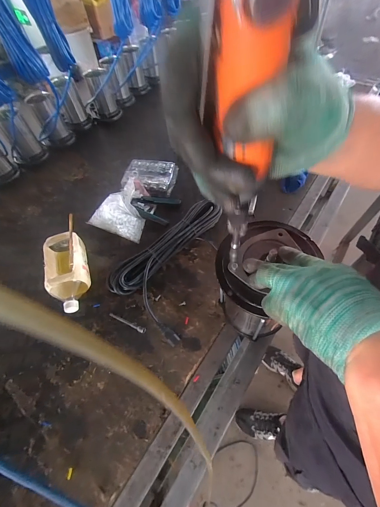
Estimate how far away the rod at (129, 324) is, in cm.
55.8
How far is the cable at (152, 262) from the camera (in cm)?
60.2
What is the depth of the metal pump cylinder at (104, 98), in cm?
101.5
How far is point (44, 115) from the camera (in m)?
0.855
